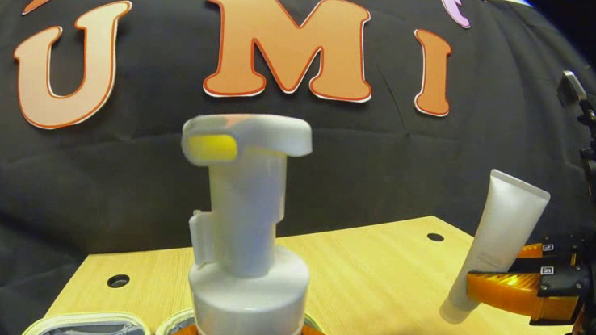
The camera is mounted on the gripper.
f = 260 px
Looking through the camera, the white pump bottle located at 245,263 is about 8 centimeters away.
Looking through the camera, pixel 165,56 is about 43 centimeters away.
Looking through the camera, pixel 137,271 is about 46 centimeters away.
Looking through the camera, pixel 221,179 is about 7 centimeters away.
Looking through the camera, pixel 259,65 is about 51 centimeters away.
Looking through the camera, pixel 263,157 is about 7 centimeters away.
